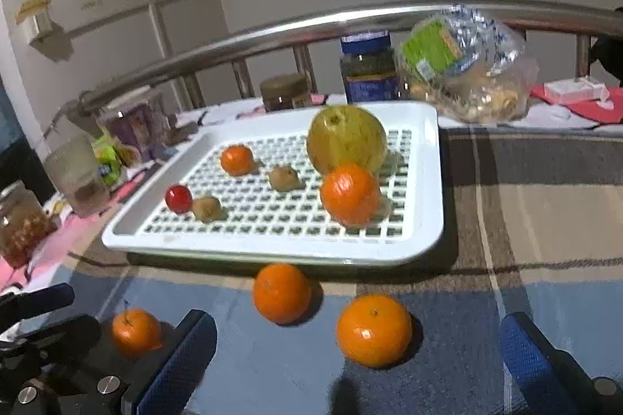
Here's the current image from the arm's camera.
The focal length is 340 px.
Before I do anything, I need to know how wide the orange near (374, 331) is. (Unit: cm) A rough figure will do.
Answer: That'd be about 4 centimetres.
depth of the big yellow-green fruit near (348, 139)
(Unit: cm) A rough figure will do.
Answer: Roughly 27 centimetres from the viewpoint.
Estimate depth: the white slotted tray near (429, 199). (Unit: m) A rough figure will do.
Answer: Looks like 0.23 metres.
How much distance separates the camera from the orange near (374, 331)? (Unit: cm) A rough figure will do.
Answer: Maybe 17 centimetres.
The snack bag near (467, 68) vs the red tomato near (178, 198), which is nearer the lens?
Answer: The red tomato, it seems.
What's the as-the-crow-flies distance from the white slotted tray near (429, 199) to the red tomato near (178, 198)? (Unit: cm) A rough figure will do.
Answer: The distance is about 24 centimetres.
